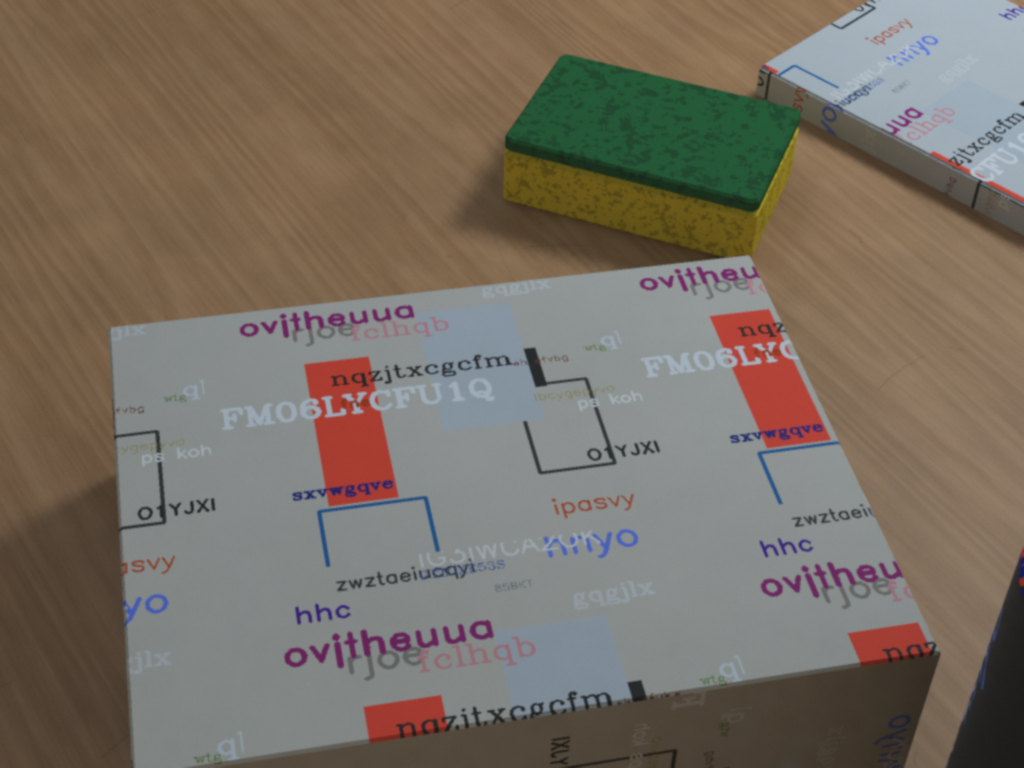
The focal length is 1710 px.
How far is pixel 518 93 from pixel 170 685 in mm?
373

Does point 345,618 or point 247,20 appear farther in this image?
point 247,20

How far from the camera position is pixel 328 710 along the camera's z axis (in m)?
0.423

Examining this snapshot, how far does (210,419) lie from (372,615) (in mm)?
88

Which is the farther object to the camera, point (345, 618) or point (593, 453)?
point (593, 453)

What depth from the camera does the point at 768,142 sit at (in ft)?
2.150

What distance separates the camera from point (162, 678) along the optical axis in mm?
429

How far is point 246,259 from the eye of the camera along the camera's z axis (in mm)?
645

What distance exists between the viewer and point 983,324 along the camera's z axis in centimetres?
62.9

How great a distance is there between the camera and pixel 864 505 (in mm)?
478

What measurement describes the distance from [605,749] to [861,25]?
42.0 centimetres

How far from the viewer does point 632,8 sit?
782 millimetres

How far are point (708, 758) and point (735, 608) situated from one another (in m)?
0.041

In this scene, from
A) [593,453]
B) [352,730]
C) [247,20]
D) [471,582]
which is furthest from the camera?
[247,20]

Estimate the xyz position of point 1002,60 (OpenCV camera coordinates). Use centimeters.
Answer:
(21.0, -13.9, 73.4)

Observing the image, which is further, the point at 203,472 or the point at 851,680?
the point at 203,472

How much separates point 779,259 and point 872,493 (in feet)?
0.401

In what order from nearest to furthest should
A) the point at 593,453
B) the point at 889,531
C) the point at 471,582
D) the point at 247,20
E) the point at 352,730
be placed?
the point at 352,730 → the point at 471,582 → the point at 593,453 → the point at 889,531 → the point at 247,20

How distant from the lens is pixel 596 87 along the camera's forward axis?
0.680 meters

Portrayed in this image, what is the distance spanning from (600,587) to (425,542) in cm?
4.9

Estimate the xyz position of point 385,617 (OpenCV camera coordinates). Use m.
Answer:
(-0.033, 0.061, 0.445)

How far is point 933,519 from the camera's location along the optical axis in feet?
1.831

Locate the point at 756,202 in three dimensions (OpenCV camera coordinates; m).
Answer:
(0.090, -0.067, 0.629)
